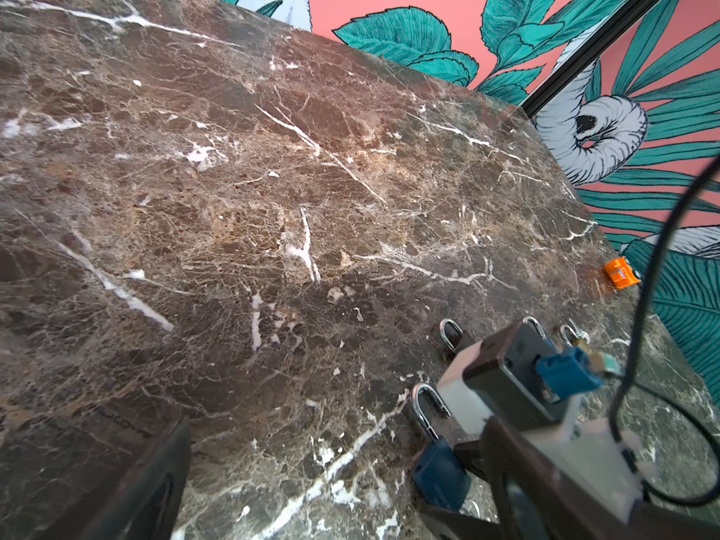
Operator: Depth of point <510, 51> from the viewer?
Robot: ~25 inches
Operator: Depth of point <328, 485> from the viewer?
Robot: ~8 inches
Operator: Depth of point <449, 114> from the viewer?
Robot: ~21 inches
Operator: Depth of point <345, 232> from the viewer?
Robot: ~12 inches
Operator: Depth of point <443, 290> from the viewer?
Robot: ~13 inches
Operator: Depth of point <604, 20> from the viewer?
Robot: ~25 inches
